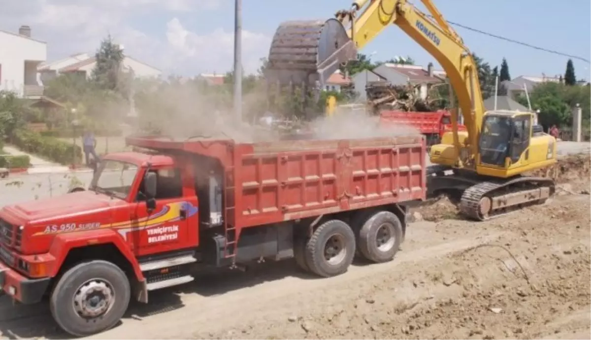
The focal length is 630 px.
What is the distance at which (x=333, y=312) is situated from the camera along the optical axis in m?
8.81

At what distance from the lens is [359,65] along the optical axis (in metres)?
79.1

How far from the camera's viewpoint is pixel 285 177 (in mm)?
10117

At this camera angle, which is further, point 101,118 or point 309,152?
point 101,118

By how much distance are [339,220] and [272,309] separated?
2.56m

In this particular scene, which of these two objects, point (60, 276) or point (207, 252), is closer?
point (60, 276)

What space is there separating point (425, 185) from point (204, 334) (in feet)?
19.4

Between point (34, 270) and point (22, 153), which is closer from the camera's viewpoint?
point (34, 270)

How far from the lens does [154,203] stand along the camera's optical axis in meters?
8.81

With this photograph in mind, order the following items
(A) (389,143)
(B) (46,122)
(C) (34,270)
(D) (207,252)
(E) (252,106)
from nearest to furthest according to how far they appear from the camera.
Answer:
(C) (34,270) < (D) (207,252) < (A) (389,143) < (E) (252,106) < (B) (46,122)

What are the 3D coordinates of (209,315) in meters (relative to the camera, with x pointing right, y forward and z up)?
(-1.21, 8.95, -2.04)

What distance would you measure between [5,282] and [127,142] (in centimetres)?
289

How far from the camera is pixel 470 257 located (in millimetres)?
11383

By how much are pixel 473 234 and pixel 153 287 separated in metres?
7.76

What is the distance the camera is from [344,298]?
948cm

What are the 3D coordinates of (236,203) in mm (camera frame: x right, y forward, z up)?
(-885, 9461, -503)

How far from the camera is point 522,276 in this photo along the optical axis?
429 inches

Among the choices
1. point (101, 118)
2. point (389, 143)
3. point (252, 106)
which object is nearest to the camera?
point (389, 143)

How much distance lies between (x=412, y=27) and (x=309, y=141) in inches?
216

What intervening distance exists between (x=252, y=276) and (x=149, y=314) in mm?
2335

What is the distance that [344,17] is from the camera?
482 inches

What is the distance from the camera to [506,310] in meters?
9.30

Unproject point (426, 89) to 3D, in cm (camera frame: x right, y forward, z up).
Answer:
(849, 4122, 520)
